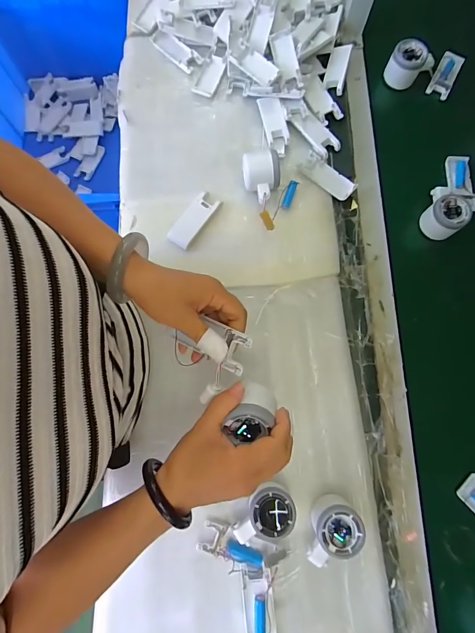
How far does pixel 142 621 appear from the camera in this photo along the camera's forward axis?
442mm

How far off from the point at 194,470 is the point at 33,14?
3.484 feet

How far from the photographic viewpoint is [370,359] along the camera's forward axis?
0.510 meters

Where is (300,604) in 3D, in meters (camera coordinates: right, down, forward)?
(0.085, 0.385, 0.446)

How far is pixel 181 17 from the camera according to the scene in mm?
624

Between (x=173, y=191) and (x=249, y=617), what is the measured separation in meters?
0.623

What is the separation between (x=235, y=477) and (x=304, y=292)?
321mm

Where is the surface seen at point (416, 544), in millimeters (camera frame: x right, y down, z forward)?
(247, 315, 458)

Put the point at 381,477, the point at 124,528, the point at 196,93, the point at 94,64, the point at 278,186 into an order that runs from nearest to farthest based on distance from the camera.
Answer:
the point at 124,528, the point at 381,477, the point at 278,186, the point at 196,93, the point at 94,64

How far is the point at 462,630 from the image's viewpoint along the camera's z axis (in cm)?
46.0

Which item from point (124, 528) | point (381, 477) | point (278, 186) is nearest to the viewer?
point (124, 528)

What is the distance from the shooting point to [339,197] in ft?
1.819

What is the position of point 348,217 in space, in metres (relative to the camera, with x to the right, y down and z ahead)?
(0.191, -0.170, 0.569)

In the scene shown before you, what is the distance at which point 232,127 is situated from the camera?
0.599m

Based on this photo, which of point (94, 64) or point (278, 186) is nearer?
point (278, 186)

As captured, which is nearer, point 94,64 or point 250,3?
point 250,3

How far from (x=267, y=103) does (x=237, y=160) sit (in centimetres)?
12.9

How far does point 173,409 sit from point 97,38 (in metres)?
0.932

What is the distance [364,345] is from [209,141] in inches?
17.17

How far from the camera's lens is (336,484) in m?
0.461

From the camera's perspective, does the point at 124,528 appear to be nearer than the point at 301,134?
Yes

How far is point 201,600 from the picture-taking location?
1.484ft

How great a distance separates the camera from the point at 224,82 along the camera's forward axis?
606mm
